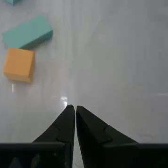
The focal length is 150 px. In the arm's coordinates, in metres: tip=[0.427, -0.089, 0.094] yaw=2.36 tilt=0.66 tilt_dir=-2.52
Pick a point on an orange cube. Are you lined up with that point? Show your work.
Orange cube: at (19, 64)
Spot straight below the gripper: (62, 120)
Error right in the picture ≈ -0.051 m
Error up in the picture ≈ 0.056 m
Picture right, in the arm's axes = (cos(yaw), sin(yaw)) = (cos(2.36), sin(2.36)) = (-0.710, 0.704)
Picture up, in the arm's axes = (-sin(yaw), cos(yaw)) = (-0.704, -0.710)
Move = error right × picture right + error up × picture up = -0.051 × (-0.710, 0.704) + 0.056 × (-0.704, -0.710) = (-0.003, -0.076) m
Goal = tip + move = (0.427, -0.089) + (-0.003, -0.076) = (0.424, -0.165) m
Length of the move = √((-0.003)² + (-0.076)²) = 0.076 m
Lined up (within 0.02 m)? 0.076 ≥ 0.02, so no
